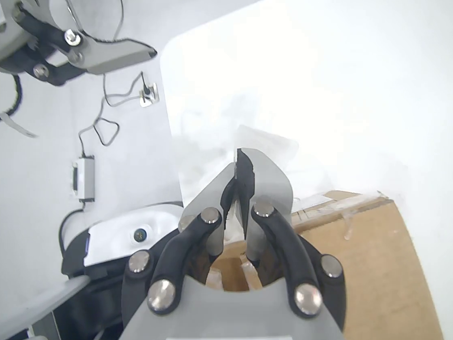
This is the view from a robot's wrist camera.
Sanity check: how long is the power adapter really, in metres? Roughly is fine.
0.28 m

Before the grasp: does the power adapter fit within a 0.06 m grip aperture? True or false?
false

